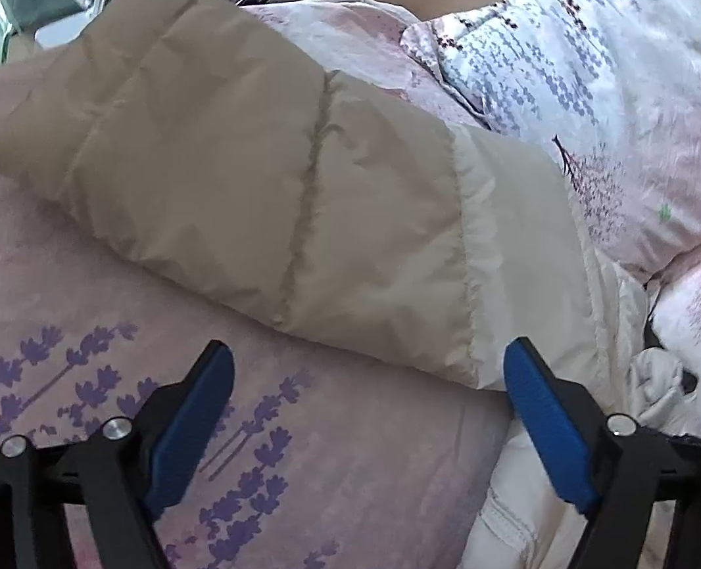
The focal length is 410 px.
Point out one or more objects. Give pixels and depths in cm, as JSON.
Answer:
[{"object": "matching pillow", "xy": [604, 75], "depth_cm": 32.6}, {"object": "pink duvet", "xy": [44, 305], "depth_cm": 10.6}, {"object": "puffy quilted jacket", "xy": [242, 154], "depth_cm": 14.7}]

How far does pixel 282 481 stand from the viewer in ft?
0.440

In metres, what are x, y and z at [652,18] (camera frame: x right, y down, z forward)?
(0.339, -0.289, 0.283)

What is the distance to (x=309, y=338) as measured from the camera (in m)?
0.153

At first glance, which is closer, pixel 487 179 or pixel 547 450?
pixel 547 450

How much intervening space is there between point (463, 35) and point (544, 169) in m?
0.226

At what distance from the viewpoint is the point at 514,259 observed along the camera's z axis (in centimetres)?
20.6

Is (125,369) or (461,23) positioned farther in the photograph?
(461,23)

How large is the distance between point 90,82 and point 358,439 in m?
0.171

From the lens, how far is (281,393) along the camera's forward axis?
0.489 feet

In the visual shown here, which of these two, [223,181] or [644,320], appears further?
[644,320]

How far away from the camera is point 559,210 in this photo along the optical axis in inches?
9.49

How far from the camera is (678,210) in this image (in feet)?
1.214

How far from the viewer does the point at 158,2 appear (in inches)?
4.89

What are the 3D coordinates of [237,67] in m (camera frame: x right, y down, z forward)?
(-0.051, -0.093, 0.152)

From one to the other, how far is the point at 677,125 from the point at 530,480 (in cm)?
42.7

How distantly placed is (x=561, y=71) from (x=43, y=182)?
0.441 m

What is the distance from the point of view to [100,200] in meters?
0.109
